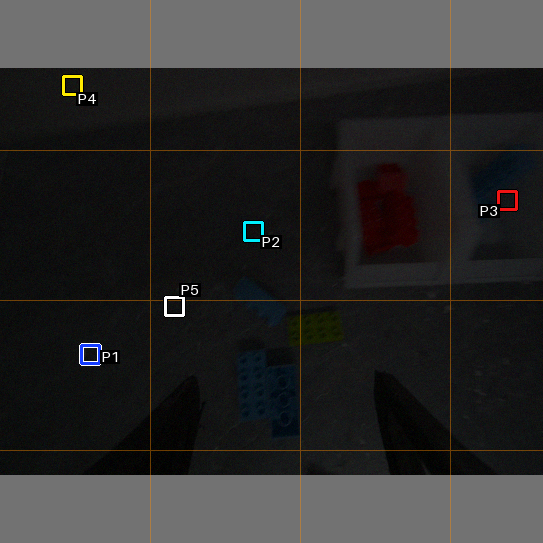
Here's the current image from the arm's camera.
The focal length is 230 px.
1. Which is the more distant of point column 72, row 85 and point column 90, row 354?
Point column 72, row 85.
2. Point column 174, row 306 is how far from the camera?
About 12.0 in.
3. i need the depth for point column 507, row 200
About 10.8 in.
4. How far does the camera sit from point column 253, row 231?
About 12.6 in.
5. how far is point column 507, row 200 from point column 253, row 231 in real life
About 13.5 in.
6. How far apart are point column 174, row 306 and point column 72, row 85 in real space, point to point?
About 14.0 in.
